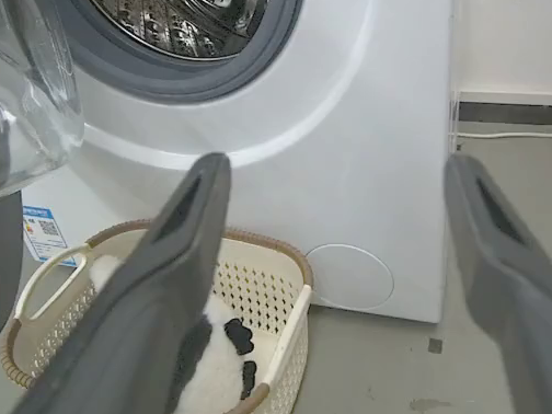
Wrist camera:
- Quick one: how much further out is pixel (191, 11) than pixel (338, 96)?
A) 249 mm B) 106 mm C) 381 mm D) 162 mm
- C)
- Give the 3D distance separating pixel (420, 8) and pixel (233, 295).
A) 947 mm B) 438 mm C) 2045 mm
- B)
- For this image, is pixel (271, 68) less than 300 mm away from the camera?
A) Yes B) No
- B)
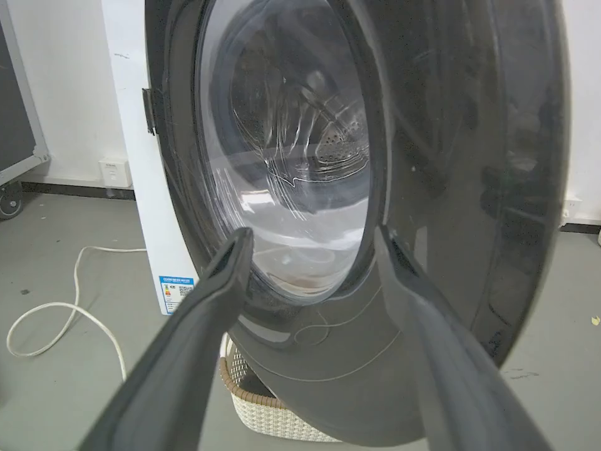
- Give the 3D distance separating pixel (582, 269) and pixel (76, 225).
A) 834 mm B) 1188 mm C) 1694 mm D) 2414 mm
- C)
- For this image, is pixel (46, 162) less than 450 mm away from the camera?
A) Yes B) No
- B)
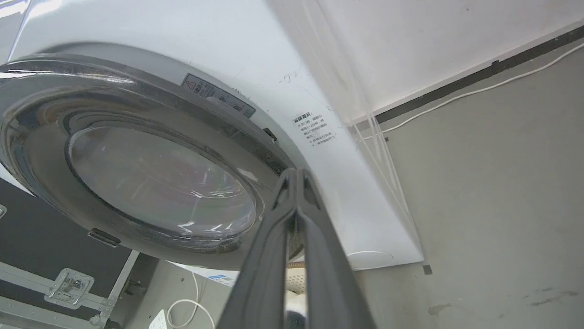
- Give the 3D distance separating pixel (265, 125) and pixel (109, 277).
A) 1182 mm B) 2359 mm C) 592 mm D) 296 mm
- A)
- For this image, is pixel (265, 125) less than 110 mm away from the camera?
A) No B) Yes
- A)
